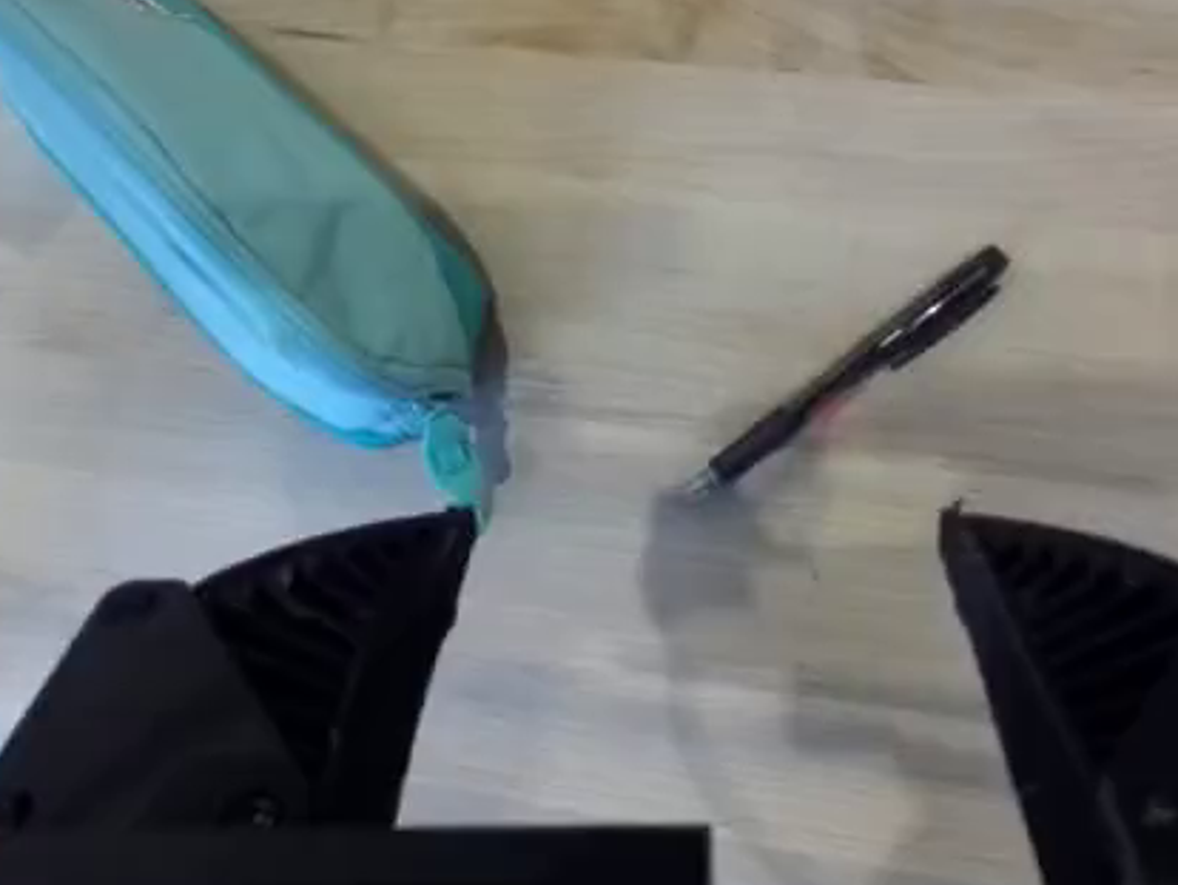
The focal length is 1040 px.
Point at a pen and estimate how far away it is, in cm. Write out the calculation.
Pixel: (857, 371)
Opposite edges: (697, 490), (1009, 257)
Size in the image = sqrt((1009 - 697)^2 + (490 - 257)^2) = 389 px
True size ≈ 13.8 cm
Depth = focal length * true size / size in the image = 1040 * 13.8 / 389 = 36.9 cm
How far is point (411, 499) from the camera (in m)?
0.399
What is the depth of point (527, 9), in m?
0.397
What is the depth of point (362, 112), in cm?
40.4
